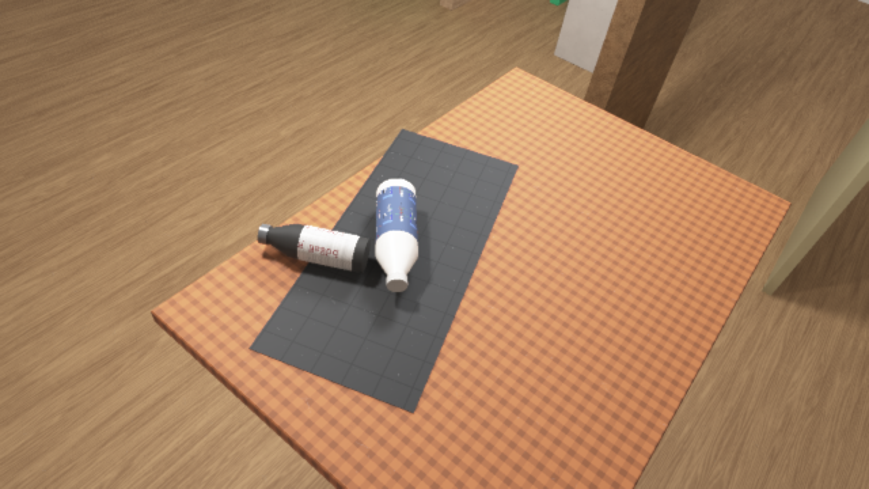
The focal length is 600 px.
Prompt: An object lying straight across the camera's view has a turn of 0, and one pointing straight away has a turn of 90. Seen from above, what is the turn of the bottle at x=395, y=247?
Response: about 87°

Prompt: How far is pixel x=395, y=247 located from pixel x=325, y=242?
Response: about 10cm

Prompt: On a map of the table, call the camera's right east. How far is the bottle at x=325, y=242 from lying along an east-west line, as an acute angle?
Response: about 11°

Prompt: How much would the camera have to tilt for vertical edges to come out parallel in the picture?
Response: about 47°

